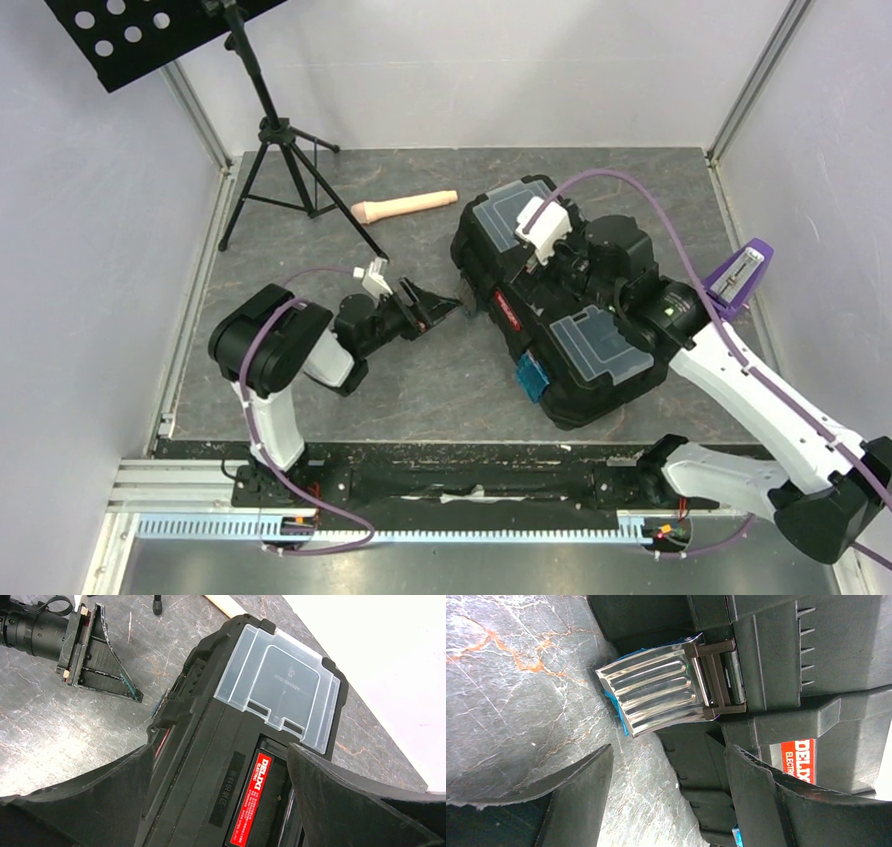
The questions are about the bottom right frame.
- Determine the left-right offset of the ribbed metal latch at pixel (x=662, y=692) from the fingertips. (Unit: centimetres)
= left by 0.5
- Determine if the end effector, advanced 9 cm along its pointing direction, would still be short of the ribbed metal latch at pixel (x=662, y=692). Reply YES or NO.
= NO
